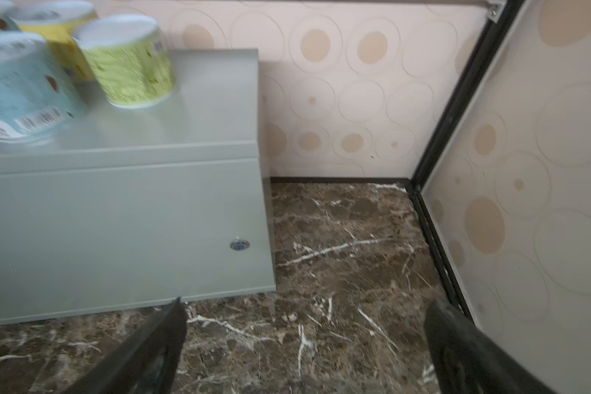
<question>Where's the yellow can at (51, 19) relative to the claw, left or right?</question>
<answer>Left</answer>
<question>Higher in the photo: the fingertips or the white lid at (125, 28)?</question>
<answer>The white lid at (125, 28)</answer>
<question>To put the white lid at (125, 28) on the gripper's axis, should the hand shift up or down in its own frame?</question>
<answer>Up</answer>
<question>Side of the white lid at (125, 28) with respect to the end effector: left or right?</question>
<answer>Left</answer>
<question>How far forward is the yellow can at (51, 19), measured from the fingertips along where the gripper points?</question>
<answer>241 millimeters</answer>
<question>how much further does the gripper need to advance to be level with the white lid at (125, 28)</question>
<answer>218 millimeters</answer>
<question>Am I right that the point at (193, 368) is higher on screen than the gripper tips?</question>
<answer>No</answer>
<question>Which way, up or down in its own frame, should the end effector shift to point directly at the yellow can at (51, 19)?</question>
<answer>Up</answer>
